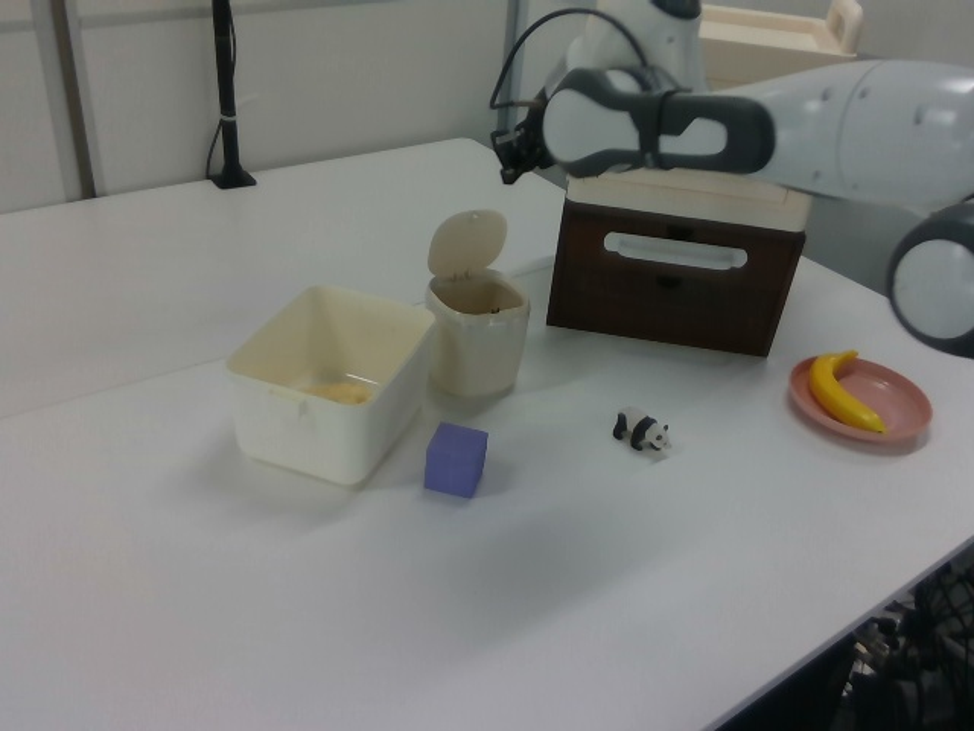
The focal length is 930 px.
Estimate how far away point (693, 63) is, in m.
0.90
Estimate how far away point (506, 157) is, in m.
1.11
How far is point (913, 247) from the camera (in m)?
0.63
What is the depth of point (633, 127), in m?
0.82
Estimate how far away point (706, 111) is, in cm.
76.3
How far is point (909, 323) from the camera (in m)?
0.65
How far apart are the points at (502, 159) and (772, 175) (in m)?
0.43
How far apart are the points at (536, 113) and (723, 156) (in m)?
0.34
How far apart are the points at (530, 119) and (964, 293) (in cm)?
58.7
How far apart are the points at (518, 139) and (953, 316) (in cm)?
59.9
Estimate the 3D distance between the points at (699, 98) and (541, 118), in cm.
30.5
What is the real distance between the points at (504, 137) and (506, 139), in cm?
0.3
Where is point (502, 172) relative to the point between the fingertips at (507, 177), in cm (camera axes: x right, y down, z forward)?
-0.6, -0.3, -1.5
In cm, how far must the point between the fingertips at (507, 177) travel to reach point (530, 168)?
4.7
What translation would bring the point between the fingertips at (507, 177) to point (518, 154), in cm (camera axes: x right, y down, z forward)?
1.2, -1.9, -4.5
